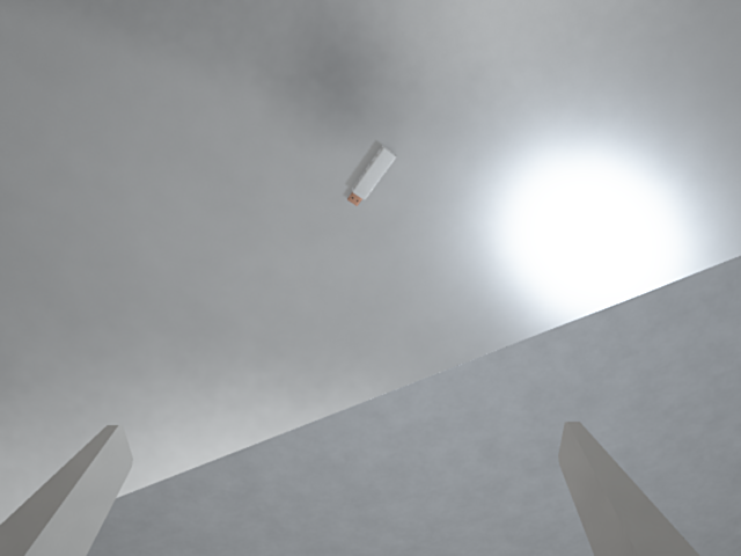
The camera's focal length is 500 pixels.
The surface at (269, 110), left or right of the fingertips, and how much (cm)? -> left: 5.8 cm
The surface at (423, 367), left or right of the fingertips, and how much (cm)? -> right: 4.6 cm
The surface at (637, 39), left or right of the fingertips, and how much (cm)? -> right: 16.0 cm
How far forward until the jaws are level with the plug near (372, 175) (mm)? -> 224 mm
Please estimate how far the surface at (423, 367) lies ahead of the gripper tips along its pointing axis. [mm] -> 239 mm
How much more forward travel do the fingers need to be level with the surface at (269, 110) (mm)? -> 226 mm
